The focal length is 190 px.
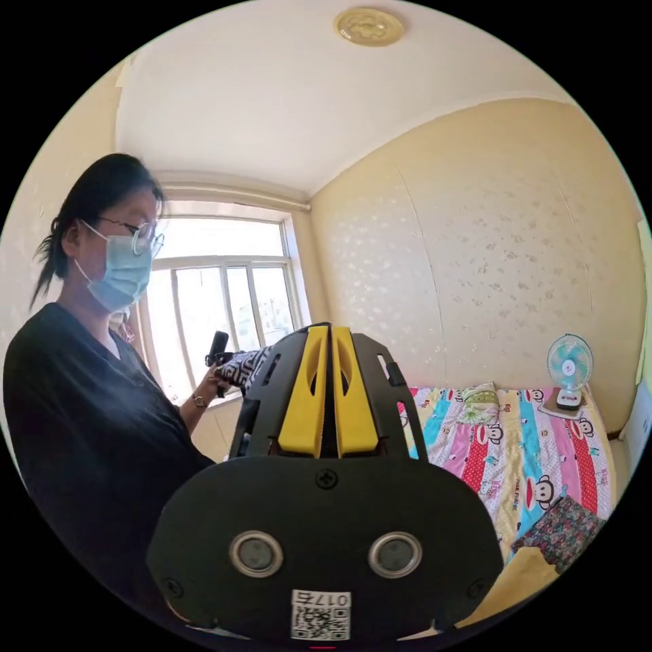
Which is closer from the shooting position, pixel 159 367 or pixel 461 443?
pixel 461 443

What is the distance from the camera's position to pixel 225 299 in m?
1.719

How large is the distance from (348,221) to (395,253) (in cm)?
70.3

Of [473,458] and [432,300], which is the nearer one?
[473,458]

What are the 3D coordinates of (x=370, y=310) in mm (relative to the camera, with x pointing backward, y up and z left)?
(-1975, 249, -490)

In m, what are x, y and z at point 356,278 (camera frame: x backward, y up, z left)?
(-2.030, 0.609, -0.353)

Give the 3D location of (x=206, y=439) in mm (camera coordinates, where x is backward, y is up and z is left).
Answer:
(-1388, -964, 1068)

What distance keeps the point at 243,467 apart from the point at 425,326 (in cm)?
182.8

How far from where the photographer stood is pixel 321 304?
92.12 inches

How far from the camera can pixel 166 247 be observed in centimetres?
131.5

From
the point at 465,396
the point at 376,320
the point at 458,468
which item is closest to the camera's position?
the point at 458,468

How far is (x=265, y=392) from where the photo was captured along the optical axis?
0.249ft

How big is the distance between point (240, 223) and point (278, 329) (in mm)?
1308

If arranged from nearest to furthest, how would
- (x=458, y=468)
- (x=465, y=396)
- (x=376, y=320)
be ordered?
(x=458, y=468) → (x=465, y=396) → (x=376, y=320)

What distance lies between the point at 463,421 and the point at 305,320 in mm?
1882

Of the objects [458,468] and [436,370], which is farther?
[436,370]

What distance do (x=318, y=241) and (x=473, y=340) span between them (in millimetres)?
2052

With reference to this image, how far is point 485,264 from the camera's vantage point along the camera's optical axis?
1151 mm

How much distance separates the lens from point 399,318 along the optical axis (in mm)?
1768

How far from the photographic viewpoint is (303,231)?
2.217 m

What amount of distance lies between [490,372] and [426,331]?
2.277 ft

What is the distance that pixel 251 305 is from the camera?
1938mm

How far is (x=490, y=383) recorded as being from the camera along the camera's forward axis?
120.3 cm
